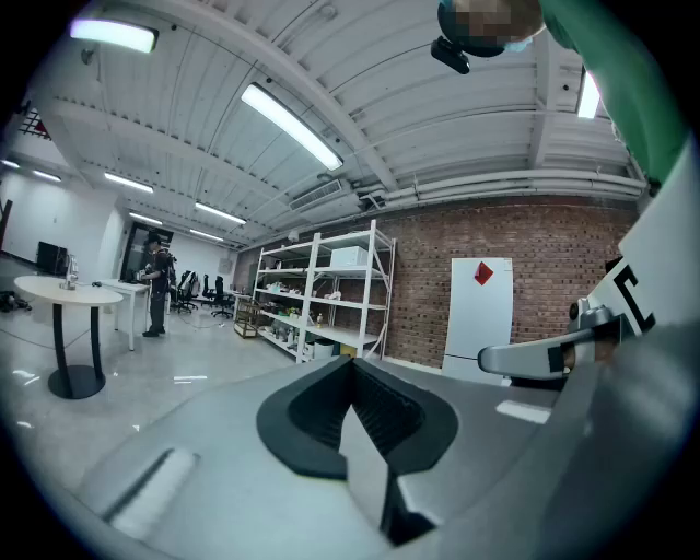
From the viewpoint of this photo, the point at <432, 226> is 7 feet away.
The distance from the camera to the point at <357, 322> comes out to 8 feet.
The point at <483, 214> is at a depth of 5 feet.
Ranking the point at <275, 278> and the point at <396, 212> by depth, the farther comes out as the point at <275, 278>.
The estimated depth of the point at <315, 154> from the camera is 5 feet.
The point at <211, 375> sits 4 feet from the camera.
